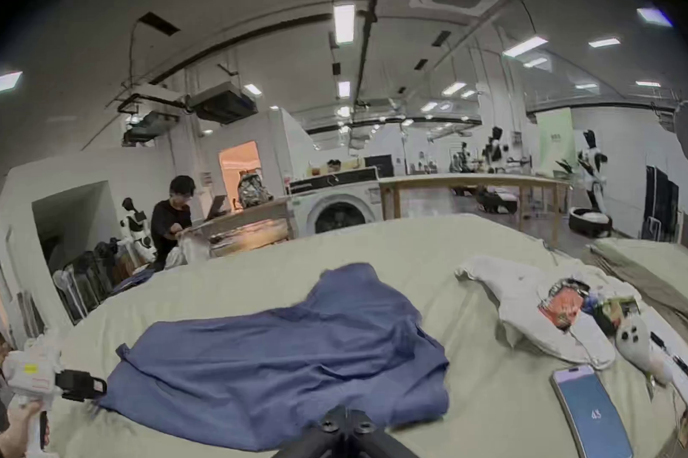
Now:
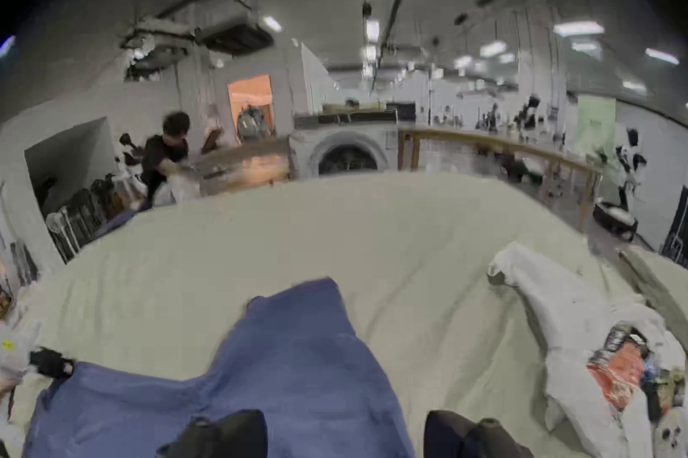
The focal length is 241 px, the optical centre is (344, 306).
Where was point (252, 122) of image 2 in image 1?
[251, 188]
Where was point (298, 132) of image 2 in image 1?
[294, 195]
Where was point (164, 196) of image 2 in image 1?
[176, 259]
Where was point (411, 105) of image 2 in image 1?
[388, 157]
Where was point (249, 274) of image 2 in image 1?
[286, 300]
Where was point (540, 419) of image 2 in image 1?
[503, 340]
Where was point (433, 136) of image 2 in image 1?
[411, 185]
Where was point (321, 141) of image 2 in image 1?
[315, 203]
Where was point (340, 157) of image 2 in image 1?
[332, 217]
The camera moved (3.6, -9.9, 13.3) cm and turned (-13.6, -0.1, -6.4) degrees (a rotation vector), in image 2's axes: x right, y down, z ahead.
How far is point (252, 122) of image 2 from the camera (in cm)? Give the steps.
Match in image 1: (251, 188)
Lens distortion: too large to triangulate
Depth ≈ 123.1 cm
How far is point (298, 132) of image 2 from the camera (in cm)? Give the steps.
Match in image 1: (294, 195)
Lens distortion: too large to triangulate
Depth ≈ 112.2 cm
